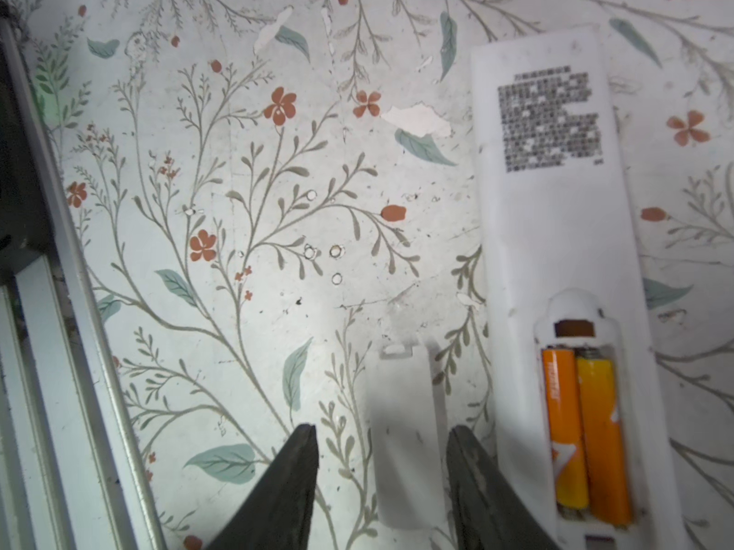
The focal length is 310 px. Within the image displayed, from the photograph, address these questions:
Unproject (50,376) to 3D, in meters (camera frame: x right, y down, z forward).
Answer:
(-0.161, 0.049, 0.167)

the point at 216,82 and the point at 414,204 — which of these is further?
the point at 216,82

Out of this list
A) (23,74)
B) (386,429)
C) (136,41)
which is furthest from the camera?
(23,74)

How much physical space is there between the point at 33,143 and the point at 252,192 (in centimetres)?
15.5

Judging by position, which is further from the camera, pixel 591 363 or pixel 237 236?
pixel 237 236

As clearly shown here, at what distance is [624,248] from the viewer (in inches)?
3.80

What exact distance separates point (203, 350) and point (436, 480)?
11.4 centimetres

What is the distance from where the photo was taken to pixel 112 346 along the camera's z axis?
161mm

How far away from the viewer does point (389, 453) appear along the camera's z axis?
0.119 metres

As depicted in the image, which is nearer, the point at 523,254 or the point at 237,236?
the point at 523,254

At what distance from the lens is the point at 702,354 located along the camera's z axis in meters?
0.103

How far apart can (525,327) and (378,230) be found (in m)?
0.069

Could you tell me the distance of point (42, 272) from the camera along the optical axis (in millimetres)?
180

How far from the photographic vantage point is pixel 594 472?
9.0 centimetres

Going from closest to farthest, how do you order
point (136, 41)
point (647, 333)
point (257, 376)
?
point (647, 333) → point (257, 376) → point (136, 41)

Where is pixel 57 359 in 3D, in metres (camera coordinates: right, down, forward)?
(-0.158, 0.040, 0.168)

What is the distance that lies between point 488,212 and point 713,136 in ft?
0.308

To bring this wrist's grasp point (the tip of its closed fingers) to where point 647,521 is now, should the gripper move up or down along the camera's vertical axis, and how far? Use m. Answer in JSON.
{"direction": "down", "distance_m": 0.017}

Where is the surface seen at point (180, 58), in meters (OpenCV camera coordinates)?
(-0.108, -0.118, 0.182)

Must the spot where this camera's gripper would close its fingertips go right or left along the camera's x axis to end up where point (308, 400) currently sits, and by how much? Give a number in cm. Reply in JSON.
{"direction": "left", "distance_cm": 2.8}

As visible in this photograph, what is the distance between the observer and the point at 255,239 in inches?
5.96

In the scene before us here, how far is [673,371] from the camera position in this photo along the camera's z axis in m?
0.104

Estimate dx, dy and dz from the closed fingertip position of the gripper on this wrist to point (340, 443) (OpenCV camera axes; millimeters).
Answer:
(-14, 16, 32)

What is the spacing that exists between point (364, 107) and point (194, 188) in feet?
0.318

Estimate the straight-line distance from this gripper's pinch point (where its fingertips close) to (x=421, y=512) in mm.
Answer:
44

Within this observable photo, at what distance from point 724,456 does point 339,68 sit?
21.2cm

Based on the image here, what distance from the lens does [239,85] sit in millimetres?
168
